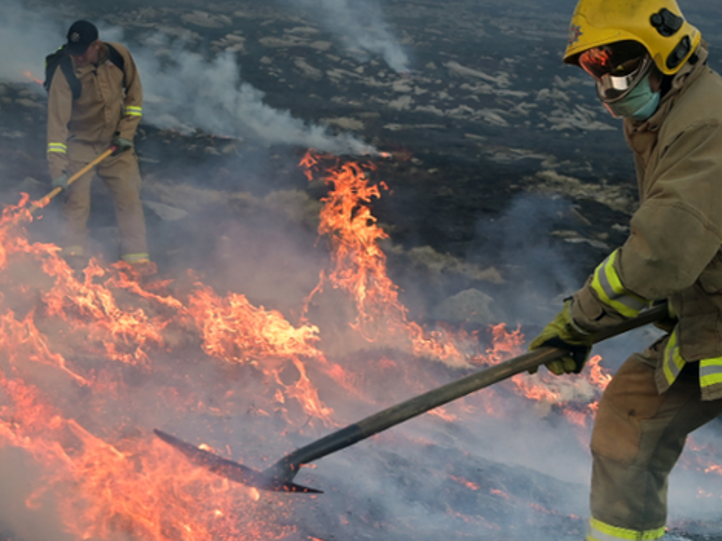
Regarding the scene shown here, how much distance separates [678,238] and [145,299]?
15.4ft

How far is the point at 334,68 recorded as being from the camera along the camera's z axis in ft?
103

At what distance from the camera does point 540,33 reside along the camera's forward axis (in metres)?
43.7

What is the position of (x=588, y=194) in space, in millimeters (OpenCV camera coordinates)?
(4333, -1440, 16762)

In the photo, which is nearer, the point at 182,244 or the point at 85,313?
the point at 85,313

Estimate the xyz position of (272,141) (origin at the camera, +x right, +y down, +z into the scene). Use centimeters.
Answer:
(-179, -261, 1782)

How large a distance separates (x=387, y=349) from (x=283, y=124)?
14.3 m

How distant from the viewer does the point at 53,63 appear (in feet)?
26.2

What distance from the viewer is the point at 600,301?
10.4 feet

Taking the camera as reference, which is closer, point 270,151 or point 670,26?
point 670,26

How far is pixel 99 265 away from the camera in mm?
7665

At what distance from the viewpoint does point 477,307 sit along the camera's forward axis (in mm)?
8513

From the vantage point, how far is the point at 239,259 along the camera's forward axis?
8.90 m

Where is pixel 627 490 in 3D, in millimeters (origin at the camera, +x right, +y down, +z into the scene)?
(1103, 913, 3650)

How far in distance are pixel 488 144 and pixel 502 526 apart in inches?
760

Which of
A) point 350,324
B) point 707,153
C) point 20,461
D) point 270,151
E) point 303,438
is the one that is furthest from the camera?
point 270,151

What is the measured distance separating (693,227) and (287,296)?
212 inches

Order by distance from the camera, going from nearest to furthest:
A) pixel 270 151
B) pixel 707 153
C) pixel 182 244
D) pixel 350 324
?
pixel 707 153, pixel 350 324, pixel 182 244, pixel 270 151

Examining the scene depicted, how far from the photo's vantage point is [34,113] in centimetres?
1630

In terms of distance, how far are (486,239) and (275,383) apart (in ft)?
23.1

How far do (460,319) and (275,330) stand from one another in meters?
2.78

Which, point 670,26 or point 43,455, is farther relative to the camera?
point 43,455

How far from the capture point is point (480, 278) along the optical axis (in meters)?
10.3
